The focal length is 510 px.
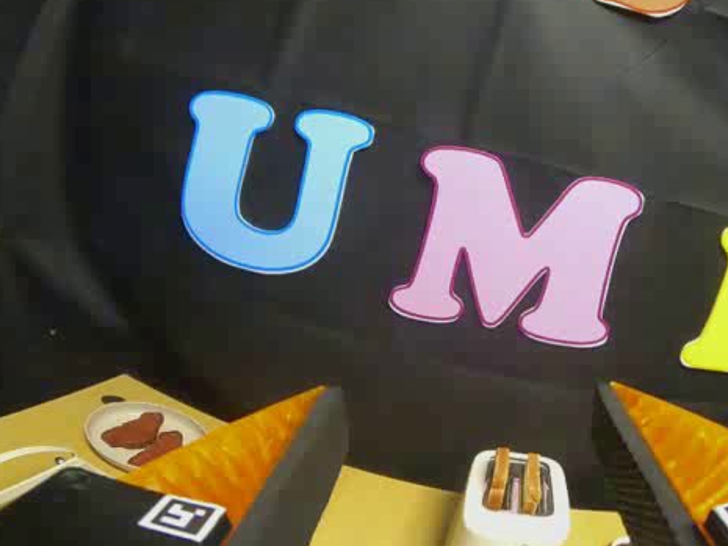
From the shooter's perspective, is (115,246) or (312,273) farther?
(115,246)

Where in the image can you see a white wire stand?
(5,477)

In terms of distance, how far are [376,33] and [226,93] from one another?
0.897 ft

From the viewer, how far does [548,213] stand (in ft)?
2.345

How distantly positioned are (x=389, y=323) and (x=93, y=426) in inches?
20.58

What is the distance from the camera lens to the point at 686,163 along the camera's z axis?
2.160ft

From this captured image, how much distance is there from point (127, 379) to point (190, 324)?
0.229 m

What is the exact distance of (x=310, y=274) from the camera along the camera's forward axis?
800 mm

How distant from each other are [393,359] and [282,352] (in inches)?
7.20

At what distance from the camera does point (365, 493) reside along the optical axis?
72.2 cm

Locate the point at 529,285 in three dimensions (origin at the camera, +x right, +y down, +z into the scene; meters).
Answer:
(0.245, 0.026, 0.740)

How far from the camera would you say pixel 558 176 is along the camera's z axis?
70.4 centimetres

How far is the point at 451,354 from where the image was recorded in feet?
2.538

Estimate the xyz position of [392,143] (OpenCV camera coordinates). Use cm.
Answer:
(3.9, -22.1, 74.4)

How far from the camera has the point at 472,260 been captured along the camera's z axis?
2.448ft

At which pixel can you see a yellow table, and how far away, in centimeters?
[404,540], 61.3 centimeters

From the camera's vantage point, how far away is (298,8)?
0.742 metres

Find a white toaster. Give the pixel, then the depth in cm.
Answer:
[506,521], 47.5 cm

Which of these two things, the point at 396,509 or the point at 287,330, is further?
the point at 287,330
